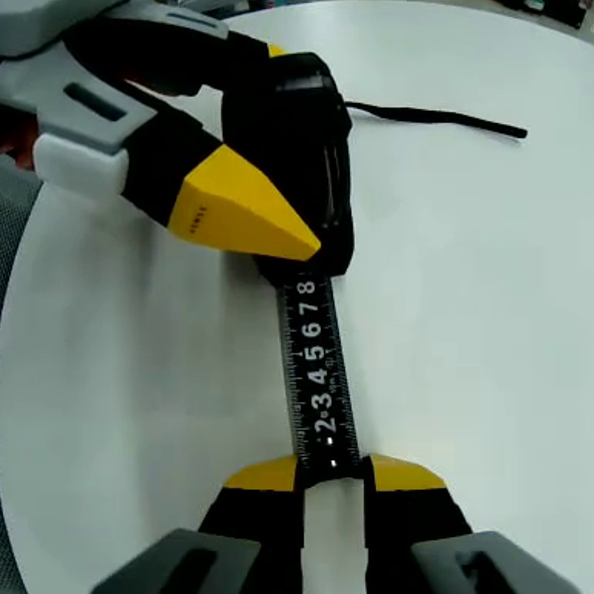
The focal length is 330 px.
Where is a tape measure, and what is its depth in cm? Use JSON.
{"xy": [318, 392], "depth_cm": 11.8}
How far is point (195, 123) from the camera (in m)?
0.08
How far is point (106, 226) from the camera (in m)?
0.18
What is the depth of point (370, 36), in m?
0.26
